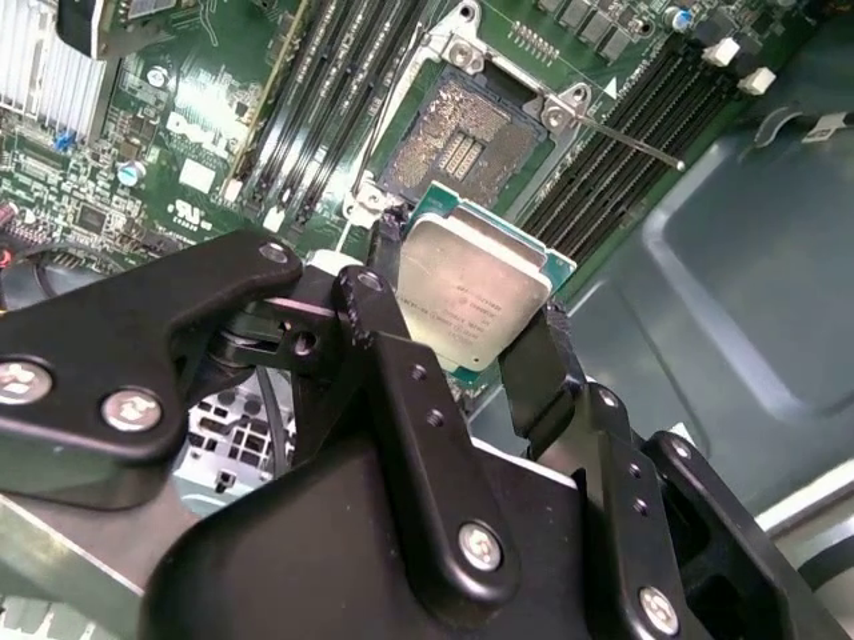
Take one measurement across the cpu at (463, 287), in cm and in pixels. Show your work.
Actual size ≈ 4.2 cm
Endpoints: (400, 249), (526, 325)
Size in the image = √((526 − 400)² + (325 − 249)²) = 147 px
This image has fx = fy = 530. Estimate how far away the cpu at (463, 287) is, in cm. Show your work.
Depth = focal length × actual size ÷ size in the image = 530 × 4.2 ÷ 147 = 15.1 cm
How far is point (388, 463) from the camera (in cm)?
7.4
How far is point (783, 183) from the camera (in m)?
0.193
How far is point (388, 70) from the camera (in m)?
0.208
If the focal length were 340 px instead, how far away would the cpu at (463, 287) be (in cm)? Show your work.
Depth = focal length × actual size ÷ size in the image = 340 × 4.2 ÷ 147 = 9.7 cm
